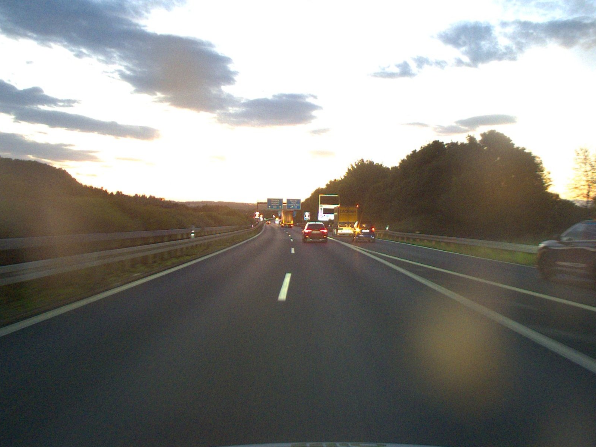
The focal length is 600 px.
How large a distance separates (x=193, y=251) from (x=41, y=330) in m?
19.0

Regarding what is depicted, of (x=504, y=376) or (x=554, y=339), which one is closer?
(x=504, y=376)

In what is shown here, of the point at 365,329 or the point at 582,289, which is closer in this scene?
the point at 365,329

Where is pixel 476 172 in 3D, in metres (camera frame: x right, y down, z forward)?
(22.01, -5.97, 73.66)

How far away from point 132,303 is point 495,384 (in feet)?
24.6

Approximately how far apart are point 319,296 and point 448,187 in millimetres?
64487

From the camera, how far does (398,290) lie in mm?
13817

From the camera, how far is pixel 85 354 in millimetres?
7007

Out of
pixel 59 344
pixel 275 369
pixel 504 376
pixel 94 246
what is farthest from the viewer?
pixel 94 246

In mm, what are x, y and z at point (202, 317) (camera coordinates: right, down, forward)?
(-1533, 1441, 9681)

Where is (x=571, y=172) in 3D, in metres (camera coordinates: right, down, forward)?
(33.56, -5.92, 73.11)

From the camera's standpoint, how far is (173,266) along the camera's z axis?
67.7 feet

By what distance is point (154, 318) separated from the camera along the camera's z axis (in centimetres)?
958

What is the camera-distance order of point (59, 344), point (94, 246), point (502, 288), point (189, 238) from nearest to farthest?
point (59, 344)
point (502, 288)
point (94, 246)
point (189, 238)

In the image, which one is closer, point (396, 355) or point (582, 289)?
point (396, 355)

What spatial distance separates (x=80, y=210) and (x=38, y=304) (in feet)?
17.3

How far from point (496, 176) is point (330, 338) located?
69407 millimetres

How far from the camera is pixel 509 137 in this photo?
78991 mm

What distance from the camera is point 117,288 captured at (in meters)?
13.8

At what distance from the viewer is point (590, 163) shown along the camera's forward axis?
72289mm

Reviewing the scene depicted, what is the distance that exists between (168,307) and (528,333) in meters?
6.07

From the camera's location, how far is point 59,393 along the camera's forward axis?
5.34 metres

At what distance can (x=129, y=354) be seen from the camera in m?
7.03
